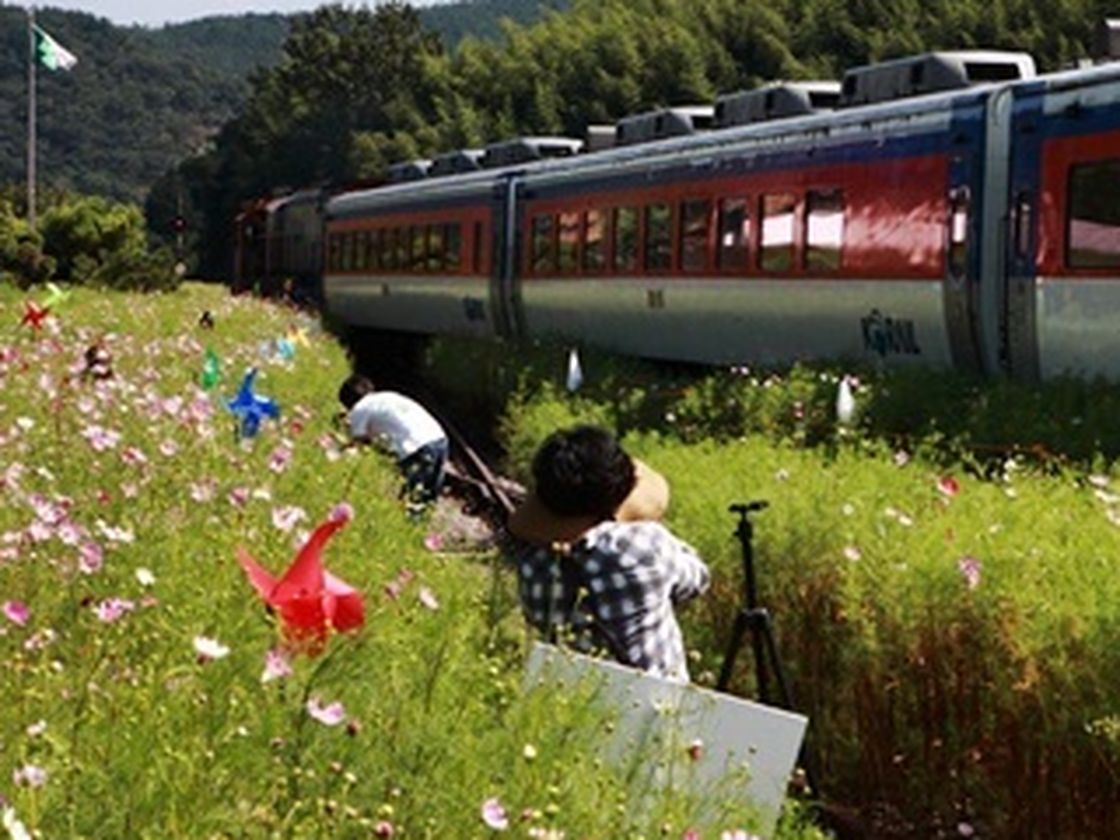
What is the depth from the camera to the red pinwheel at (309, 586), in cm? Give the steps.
Edges: (239, 565), (353, 511)
Real span parallel to the image plane: about 26.4 cm
Apparent span = sqrt((353 - 239)^2 + (565 - 511)^2) = 126 px
Focal length: about 2200 px
Distance from the camera = focal length * real span / apparent span = 2200 * 26.4 / 126 = 461.0 cm
